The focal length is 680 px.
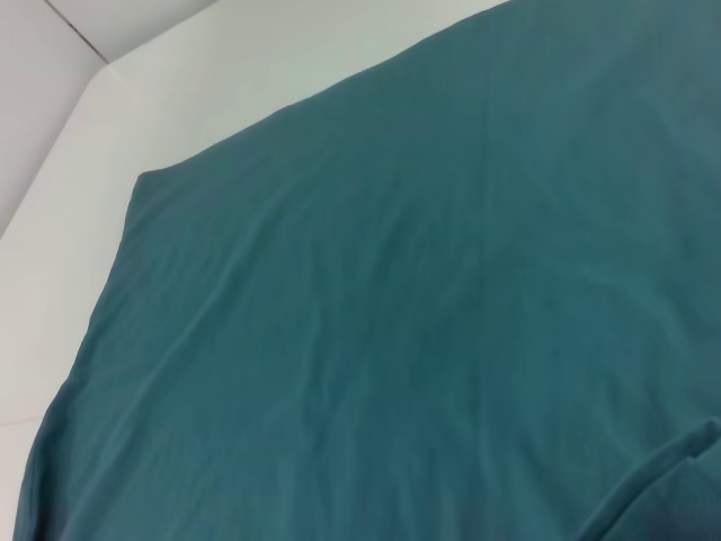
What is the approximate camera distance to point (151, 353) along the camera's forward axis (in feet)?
1.654

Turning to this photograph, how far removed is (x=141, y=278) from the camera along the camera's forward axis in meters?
0.578

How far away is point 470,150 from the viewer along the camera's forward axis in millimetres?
442

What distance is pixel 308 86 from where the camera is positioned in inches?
24.38

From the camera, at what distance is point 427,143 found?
1.547 ft

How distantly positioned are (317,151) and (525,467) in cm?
32.7

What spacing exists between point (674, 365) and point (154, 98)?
2.276 feet

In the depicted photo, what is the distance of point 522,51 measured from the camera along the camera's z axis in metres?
0.475

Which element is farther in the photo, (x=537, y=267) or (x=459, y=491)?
(x=537, y=267)

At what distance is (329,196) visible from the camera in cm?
49.9

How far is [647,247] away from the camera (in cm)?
32.8

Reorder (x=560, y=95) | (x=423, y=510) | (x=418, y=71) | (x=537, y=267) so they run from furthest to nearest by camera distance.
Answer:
(x=418, y=71) > (x=560, y=95) > (x=537, y=267) > (x=423, y=510)

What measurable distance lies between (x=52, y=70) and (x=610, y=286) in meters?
0.869

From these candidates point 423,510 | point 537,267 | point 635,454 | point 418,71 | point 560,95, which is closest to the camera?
point 635,454

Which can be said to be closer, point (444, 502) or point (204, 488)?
point (444, 502)

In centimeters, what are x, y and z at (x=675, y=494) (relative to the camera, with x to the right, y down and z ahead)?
(11.5, 8.2, 25.6)

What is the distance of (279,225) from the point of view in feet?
1.677

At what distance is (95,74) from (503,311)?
0.855 metres

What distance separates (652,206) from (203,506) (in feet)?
0.947

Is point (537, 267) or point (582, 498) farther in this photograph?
point (537, 267)

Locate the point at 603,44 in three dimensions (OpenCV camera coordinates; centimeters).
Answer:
(14.8, -14.4, 43.2)

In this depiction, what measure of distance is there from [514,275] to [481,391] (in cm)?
6.8

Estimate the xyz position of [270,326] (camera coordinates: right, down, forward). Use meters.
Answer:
(-0.063, 0.035, 0.448)
